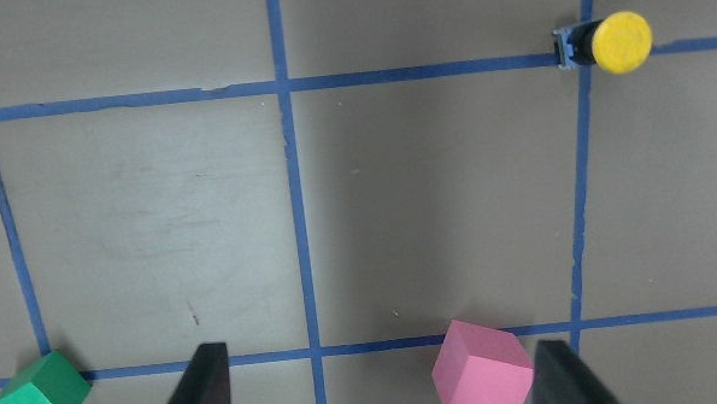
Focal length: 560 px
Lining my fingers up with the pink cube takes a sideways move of 9.7 centimeters right.
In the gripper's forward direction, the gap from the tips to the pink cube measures 27.8 centimeters.
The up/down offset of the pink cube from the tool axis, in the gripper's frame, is 14.6 centimeters down.
